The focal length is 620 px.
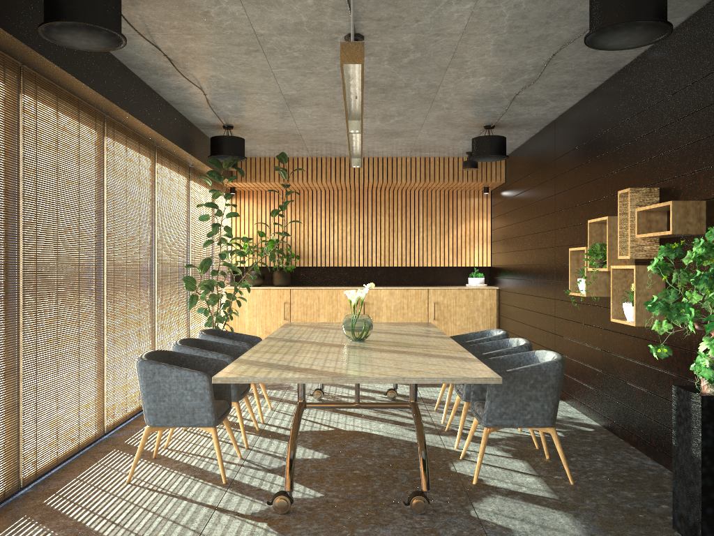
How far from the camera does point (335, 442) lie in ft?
18.7

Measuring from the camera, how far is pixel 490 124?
8.12 m

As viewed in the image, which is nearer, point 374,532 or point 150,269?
point 374,532

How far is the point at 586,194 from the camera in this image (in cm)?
674

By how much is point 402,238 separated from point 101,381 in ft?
22.6

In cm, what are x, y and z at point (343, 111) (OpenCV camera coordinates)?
(-16, -188, 743)

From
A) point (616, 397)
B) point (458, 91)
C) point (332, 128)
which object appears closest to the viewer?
point (616, 397)

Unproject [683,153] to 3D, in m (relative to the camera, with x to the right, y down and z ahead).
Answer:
(2.49, -0.87, 4.70)

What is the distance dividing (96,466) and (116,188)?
267 centimetres

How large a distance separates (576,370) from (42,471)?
17.8 ft

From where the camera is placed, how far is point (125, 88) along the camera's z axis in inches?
226

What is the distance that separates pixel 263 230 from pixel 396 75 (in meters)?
6.10

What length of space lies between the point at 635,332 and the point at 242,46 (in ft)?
14.0

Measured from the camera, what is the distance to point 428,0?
171 inches

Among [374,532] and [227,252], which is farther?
[227,252]

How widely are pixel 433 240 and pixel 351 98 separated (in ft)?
23.5

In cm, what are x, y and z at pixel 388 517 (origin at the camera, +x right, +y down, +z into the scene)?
(21, 161, 400)

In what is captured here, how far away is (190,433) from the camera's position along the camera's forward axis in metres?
6.04

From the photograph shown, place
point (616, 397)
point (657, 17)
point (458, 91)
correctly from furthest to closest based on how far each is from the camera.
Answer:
point (458, 91) → point (616, 397) → point (657, 17)

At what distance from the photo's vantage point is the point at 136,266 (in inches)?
264

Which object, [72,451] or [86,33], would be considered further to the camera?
[72,451]

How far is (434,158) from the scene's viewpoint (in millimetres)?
10590

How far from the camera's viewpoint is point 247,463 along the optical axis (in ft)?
16.8
